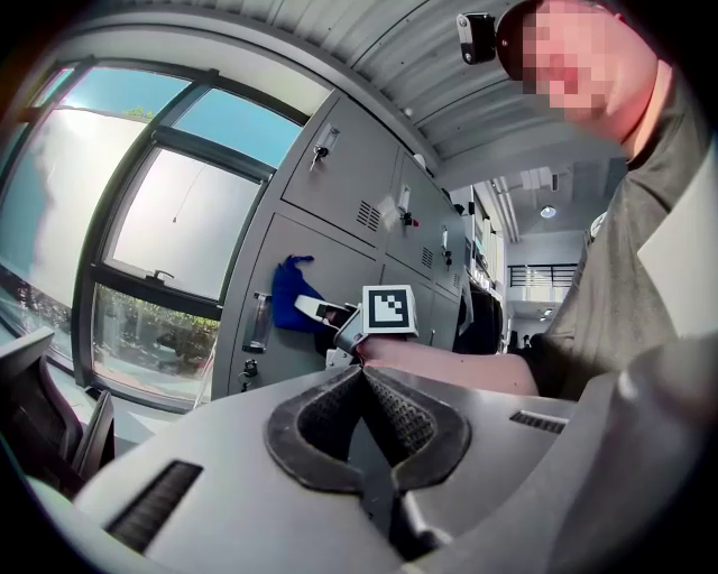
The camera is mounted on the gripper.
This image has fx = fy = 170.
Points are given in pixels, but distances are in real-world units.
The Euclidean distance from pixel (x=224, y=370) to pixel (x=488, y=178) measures 206.7 centimeters.
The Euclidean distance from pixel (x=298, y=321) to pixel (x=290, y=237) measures 15.8 centimeters.
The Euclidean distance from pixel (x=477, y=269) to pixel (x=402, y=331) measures 370.2 centimeters.
